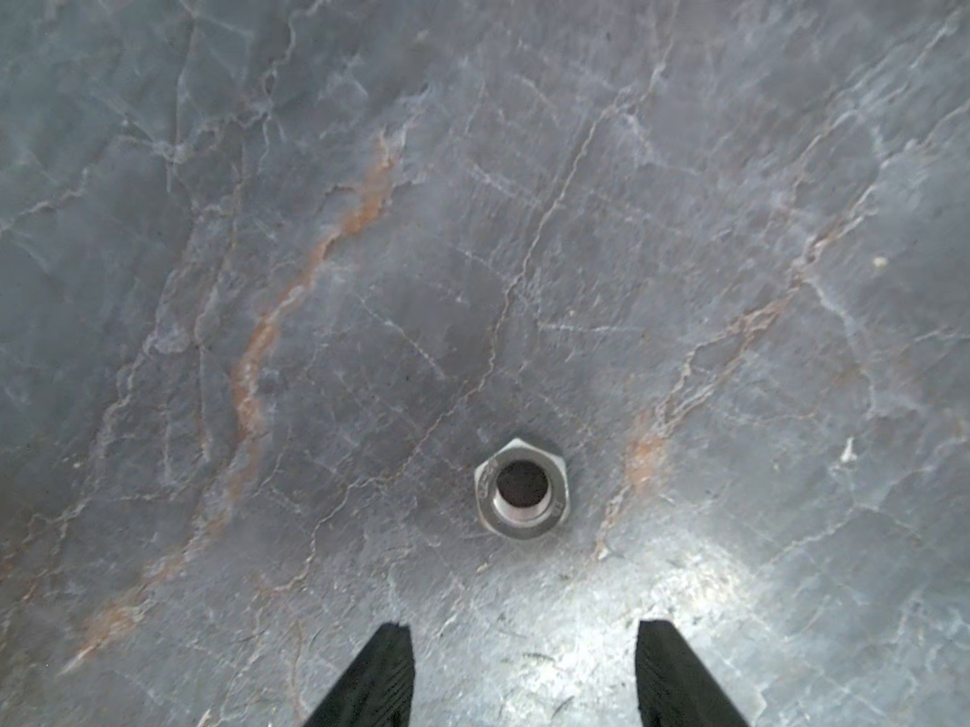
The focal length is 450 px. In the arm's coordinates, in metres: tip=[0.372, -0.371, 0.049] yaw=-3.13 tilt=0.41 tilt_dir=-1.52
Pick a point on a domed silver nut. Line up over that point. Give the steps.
Domed silver nut: at (520, 478)
Spot straight below the gripper: (517, 573)
Offset right in the image ~ 0.001 m
Offset up in the image ~ 0.027 m
Image right, in the arm's axes = (cos(yaw), sin(yaw)) = (cos(-3.13), sin(-3.13)) = (-1.000, -0.012)
Image up, in the arm's axes = (-sin(yaw), cos(yaw)) = (0.012, -1.000)
Move = offset right * image right + offset up * image up = 0.001 * (-1.000, -0.012) + 0.027 * (0.012, -1.000) = (-0.001, -0.027) m
Target = tip + move = (0.372, -0.371) + (-0.001, -0.027) = (0.371, -0.398) m
Length of the move = sqrt((-0.001)**2 + (-0.027)**2) = 0.027 m
Lined up before the move (within 0.02 m)? 0.027 >= 0.02, so no
